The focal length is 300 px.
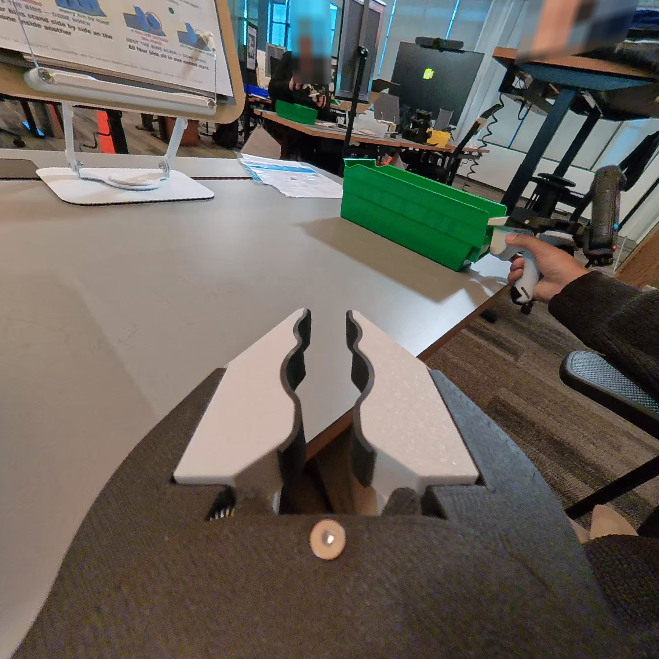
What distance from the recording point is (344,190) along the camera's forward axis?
1.892 feet

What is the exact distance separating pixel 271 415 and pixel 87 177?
616 mm

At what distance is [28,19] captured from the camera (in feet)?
1.06

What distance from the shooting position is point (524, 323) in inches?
77.97

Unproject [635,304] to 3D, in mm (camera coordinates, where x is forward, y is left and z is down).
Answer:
(351, -366, -29)

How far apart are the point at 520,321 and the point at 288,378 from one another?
7.537ft

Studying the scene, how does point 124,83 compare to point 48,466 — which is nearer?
point 48,466

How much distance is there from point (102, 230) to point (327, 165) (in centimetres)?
313.6

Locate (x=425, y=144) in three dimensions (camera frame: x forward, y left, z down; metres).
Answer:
(3.533, -1.120, -2.165)

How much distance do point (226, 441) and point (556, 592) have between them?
68 mm

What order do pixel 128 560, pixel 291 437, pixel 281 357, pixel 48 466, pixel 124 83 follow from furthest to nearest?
pixel 124 83, pixel 48 466, pixel 281 357, pixel 291 437, pixel 128 560

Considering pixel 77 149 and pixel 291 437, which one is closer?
pixel 291 437

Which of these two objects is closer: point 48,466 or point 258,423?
point 258,423

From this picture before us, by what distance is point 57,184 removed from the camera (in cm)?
45.1

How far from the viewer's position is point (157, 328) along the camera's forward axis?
264mm

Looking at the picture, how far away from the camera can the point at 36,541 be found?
138mm

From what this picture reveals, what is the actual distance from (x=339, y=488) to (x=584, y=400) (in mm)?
1794

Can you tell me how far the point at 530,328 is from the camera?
1.93 meters

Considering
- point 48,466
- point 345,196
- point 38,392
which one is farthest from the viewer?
point 345,196

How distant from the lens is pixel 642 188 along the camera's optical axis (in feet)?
15.57

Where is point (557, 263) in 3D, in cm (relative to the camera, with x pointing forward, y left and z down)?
(41.4, -31.9, -9.2)

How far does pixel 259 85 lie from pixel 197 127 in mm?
971

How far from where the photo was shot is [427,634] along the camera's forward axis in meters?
0.04
